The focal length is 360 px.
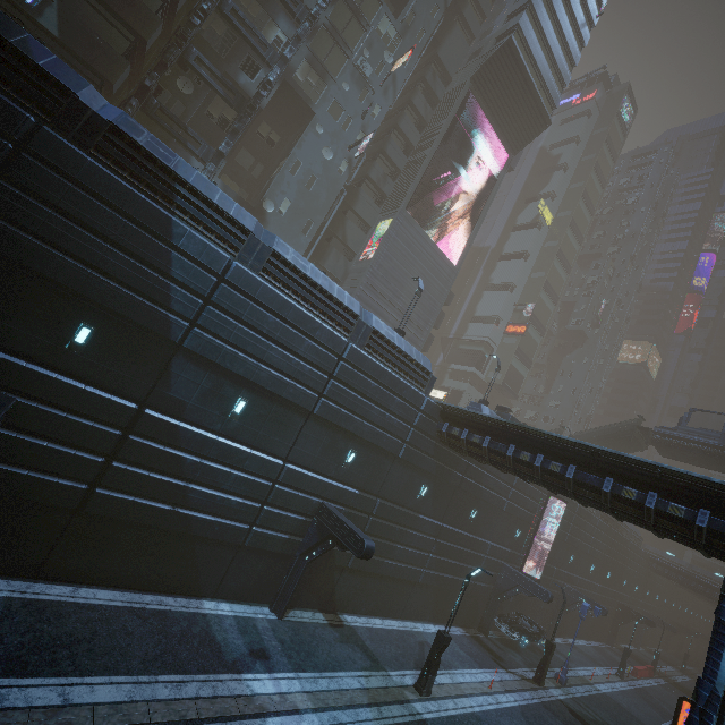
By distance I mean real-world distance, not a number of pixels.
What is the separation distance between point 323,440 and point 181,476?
593 cm

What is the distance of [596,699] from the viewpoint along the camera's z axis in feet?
79.9

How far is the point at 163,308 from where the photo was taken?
12258 mm

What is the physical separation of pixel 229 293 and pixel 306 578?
13398 millimetres

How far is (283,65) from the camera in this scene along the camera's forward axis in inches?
939

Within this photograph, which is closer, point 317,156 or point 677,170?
point 317,156

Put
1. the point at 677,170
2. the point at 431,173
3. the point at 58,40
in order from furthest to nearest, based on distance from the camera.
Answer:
the point at 677,170, the point at 431,173, the point at 58,40

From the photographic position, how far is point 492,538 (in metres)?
26.0

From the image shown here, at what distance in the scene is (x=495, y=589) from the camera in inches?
1033

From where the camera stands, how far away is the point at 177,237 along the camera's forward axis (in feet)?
39.5

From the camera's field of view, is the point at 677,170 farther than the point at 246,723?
Yes

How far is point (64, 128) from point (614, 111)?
82.3 m

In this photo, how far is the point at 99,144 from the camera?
1093 cm

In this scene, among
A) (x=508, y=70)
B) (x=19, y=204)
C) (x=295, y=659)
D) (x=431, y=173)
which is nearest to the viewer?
(x=19, y=204)

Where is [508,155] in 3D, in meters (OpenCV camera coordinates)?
(15.89, -22.56, 39.56)

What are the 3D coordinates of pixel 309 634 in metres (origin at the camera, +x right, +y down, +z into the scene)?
(-2.24, 11.60, 15.43)

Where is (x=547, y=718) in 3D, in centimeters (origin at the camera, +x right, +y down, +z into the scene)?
(948, 1823, 1855)

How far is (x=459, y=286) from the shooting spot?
64.4m

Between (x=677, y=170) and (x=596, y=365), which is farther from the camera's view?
(x=677, y=170)

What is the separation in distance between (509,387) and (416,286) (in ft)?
95.2

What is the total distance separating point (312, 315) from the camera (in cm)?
1534

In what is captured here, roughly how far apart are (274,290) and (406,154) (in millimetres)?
28201

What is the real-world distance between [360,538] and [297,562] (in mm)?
3907
